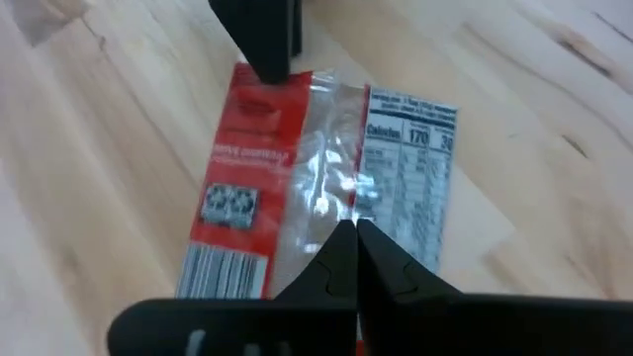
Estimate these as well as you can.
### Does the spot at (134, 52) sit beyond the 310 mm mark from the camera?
No.

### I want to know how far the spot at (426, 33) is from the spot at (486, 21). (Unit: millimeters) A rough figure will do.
28 mm.

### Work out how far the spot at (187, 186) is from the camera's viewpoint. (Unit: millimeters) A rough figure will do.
146 mm.

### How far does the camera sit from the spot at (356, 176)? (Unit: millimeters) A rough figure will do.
136 mm.

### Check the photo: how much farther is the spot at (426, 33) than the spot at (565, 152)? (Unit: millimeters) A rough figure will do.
20 mm.

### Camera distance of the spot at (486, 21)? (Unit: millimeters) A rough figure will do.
150 mm.

